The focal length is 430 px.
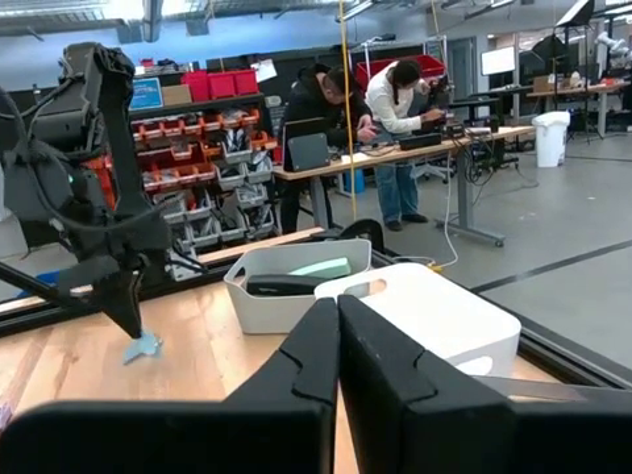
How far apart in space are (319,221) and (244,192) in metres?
0.632

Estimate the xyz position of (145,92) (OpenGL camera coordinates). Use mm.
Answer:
(-860, 726, -2105)

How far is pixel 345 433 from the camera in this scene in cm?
38.4

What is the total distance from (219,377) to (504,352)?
0.999 ft

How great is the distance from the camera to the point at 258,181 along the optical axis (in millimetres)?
2353

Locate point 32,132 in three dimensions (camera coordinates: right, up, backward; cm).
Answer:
(-31.6, 11.7, -45.6)

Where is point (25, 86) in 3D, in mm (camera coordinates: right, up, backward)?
(-3056, 1588, -4309)

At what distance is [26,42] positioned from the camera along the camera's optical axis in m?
4.295

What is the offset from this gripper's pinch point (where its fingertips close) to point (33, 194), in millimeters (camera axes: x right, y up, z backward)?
(-275, 61, -284)

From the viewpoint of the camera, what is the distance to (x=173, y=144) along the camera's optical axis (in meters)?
2.245

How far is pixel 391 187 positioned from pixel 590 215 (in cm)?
144.2

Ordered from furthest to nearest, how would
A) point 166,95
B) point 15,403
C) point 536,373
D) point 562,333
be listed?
point 166,95 → point 562,333 → point 15,403 → point 536,373

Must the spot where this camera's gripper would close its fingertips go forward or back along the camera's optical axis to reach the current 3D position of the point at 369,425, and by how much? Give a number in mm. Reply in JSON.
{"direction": "back", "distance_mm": 34}

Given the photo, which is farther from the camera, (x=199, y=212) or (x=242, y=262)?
(x=199, y=212)

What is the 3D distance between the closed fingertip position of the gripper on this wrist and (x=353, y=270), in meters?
0.527

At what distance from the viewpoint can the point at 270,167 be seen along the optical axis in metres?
2.392

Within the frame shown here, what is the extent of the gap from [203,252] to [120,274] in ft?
6.308

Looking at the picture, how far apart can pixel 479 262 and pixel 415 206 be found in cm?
93.4

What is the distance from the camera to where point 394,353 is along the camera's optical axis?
7.4cm

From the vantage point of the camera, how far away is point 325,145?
2416mm

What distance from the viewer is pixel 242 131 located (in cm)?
230.0

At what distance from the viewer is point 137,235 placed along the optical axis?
0.491 meters

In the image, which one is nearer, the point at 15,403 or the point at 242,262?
the point at 15,403

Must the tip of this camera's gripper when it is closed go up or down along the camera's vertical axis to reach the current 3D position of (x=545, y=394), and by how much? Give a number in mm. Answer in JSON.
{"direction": "down", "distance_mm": 87}

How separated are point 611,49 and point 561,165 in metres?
1.600

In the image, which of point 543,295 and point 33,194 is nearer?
point 33,194

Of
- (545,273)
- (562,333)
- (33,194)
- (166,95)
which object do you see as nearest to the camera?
(33,194)
